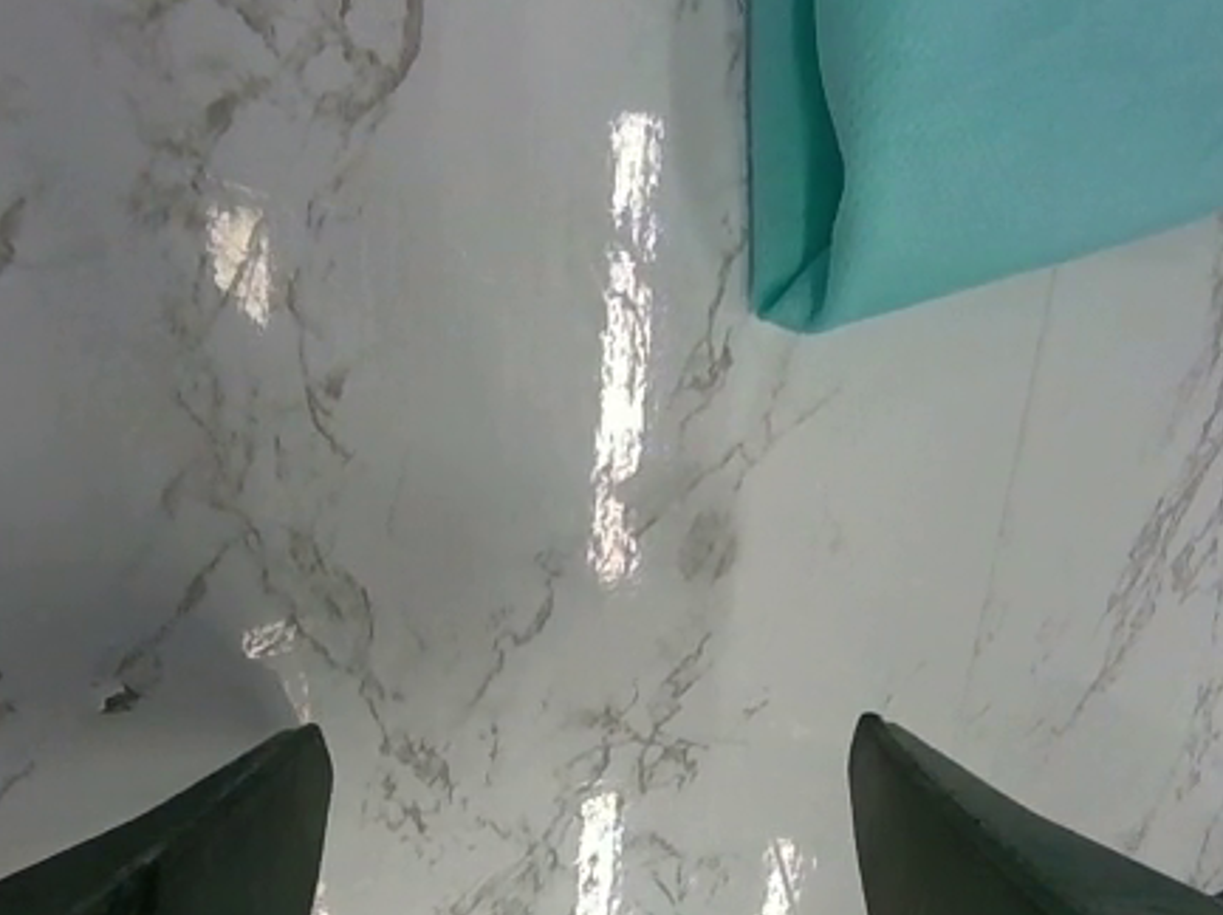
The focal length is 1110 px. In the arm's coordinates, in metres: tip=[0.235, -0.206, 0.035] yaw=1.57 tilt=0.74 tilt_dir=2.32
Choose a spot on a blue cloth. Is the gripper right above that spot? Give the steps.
Blue cloth: pixel (984, 105)
Going straight down, the gripper lands at: (485, 682)
Error right in the picture ≈ 0.068 m
Error up in the picture ≈ 0.081 m
Picture right, in the arm's axes = (cos(yaw), sin(yaw)) = (cos(1.57), sin(1.57)) = (0.001, 1.000)
Picture up, in the arm's axes = (-sin(yaw), cos(yaw)) = (-1.000, 0.001)
Move = error right × picture right + error up × picture up = 0.068 × (0.001, 1.000) + 0.081 × (-1.000, 0.001) = (-0.081, 0.068) m
Goal = tip + move = (0.235, -0.206) + (-0.081, 0.068) = (0.154, -0.138) m
Length of the move = √((-0.081)² + 0.068²) = 0.106 m
Lined up (within 0.02 m)? 0.106 ≥ 0.02, so no
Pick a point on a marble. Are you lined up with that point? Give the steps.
Marble: pixel (218, 343)
Going straight down, the gripper lands at: (485, 682)
Error right in the picture ≈ -0.034 m
Error up in the picture ≈ 0.055 m
Picture right, in the arm's axes = (cos(yaw), sin(yaw)) = (cos(1.57), sin(1.57)) = (0.001, 1.000)
Picture up, in the arm's axes = (-sin(yaw), cos(yaw)) = (-1.000, 0.001)
Move = error right × picture right + error up × picture up = -0.034 × (0.001, 1.000) + 0.055 × (-1.000, 0.001) = (-0.055, -0.034) m
Goal = tip + move = (0.235, -0.206) + (-0.055, -0.034) = (0.180, -0.240) m
Length of the move = √((-0.055)² + (-0.034)²) = 0.065 m
Lined up (within 0.02 m)? 0.065 ≥ 0.02, so no
